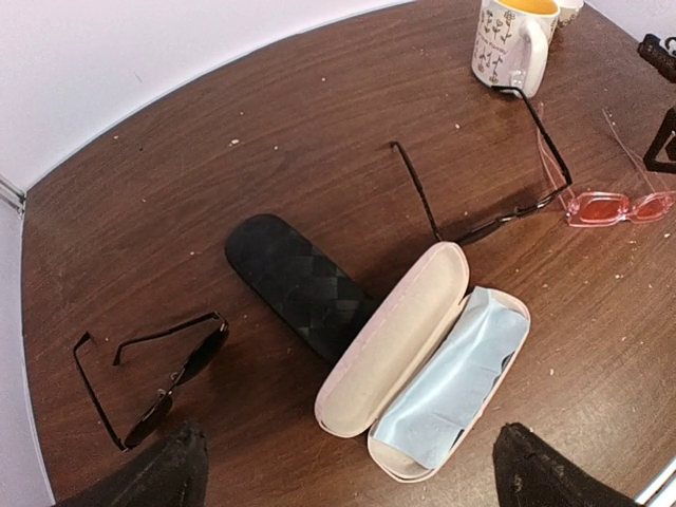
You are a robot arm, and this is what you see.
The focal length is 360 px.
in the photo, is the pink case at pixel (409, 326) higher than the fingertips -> Yes.
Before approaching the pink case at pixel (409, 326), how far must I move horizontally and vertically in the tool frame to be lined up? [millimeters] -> Move 42 millimeters to the right and 58 millimeters down.
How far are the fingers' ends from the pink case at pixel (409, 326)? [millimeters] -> It's 164 millimeters.
